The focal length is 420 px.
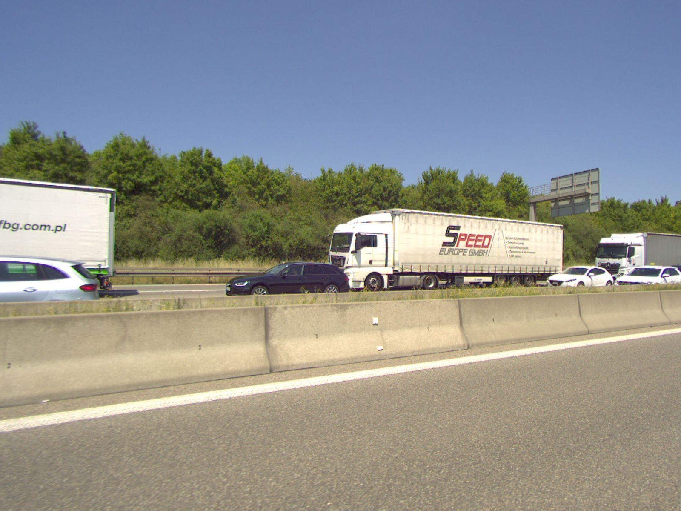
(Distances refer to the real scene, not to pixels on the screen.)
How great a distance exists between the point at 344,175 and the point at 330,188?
2733 mm

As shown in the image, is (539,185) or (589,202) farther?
(539,185)

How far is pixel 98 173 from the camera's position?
35748 millimetres

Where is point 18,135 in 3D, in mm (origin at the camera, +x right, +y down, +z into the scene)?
(-26292, -9449, 35381)

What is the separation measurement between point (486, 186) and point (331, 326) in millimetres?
58229

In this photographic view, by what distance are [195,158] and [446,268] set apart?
88.4 feet

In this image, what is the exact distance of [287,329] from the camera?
18.9ft

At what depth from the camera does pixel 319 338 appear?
594 centimetres

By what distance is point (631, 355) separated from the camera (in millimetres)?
6464

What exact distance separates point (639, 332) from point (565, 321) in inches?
63.5

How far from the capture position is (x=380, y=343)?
632 centimetres

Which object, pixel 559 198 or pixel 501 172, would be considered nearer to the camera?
pixel 559 198

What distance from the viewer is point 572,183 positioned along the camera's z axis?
35504mm

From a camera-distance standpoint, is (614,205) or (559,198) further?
(614,205)

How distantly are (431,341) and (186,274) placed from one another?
2393 cm

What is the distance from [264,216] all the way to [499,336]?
3127 cm

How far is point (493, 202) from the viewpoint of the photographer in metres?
55.6

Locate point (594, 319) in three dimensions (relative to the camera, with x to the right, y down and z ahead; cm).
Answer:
(562, 136, 906)

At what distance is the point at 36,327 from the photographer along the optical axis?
4499 millimetres

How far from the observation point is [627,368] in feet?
18.9

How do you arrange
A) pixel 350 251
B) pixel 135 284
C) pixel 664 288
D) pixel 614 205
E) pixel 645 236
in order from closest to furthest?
pixel 135 284, pixel 664 288, pixel 350 251, pixel 645 236, pixel 614 205

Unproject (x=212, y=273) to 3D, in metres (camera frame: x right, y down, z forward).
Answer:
(-7.41, 0.98, 24.52)

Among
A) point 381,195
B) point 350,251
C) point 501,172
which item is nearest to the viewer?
point 350,251
